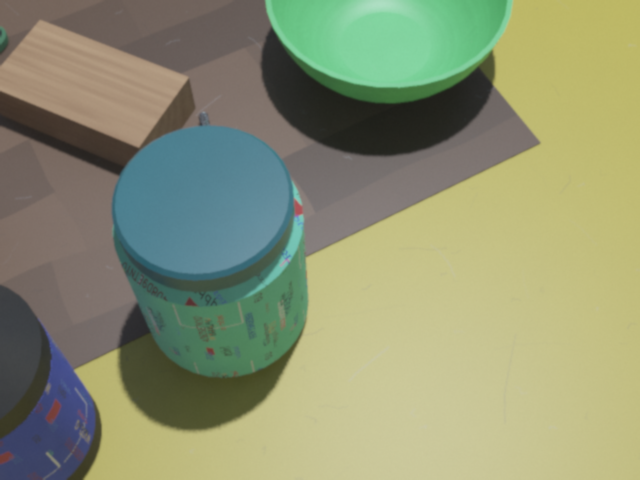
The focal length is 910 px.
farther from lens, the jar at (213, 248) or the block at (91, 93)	the block
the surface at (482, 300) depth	48 centimetres
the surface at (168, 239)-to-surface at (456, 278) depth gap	11 centimetres
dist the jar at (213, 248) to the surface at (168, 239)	2 centimetres
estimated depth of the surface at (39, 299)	49 centimetres
